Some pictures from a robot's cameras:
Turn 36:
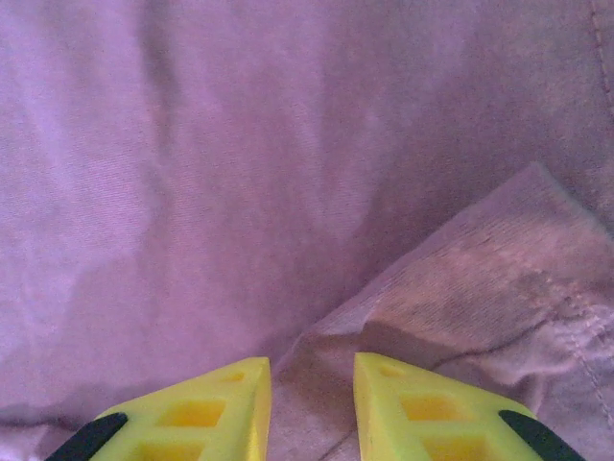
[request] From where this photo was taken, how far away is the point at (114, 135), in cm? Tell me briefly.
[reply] The depth at the point at (114, 135) is 11 cm.
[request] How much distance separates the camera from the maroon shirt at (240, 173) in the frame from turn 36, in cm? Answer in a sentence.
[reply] The picture puts the maroon shirt at (240, 173) in the frame from turn 36 at a depth of 10 cm.
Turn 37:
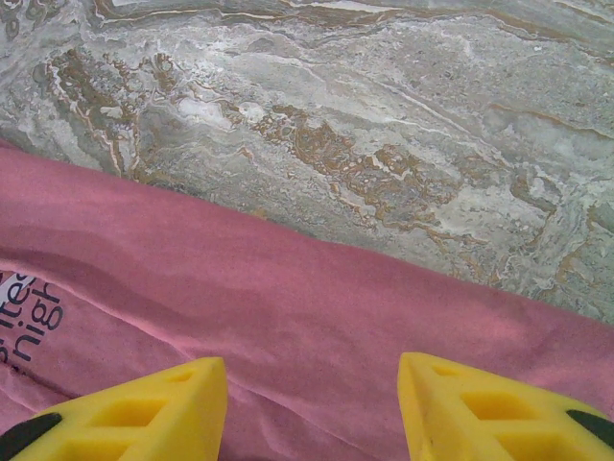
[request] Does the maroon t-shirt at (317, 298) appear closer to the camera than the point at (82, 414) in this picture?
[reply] No
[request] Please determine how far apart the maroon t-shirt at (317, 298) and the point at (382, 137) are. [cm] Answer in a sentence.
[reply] Measured point to point, the maroon t-shirt at (317, 298) and the point at (382, 137) are 10 cm apart.
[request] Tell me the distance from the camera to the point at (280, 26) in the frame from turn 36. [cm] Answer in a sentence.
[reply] The distance from the camera to the point at (280, 26) in the frame from turn 36 comes out to 9 cm.
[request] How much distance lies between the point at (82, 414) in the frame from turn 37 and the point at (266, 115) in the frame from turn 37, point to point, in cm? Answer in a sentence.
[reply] Measured in 3D, the distance from the point at (82, 414) in the frame from turn 37 to the point at (266, 115) in the frame from turn 37 is 19 cm.
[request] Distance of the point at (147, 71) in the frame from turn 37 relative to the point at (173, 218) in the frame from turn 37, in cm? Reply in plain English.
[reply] Straight-line distance, the point at (173, 218) in the frame from turn 37 to the point at (147, 71) in the frame from turn 37: 11 cm.
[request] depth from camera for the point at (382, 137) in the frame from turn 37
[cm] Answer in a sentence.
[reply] The depth of the point at (382, 137) in the frame from turn 37 is 22 cm.
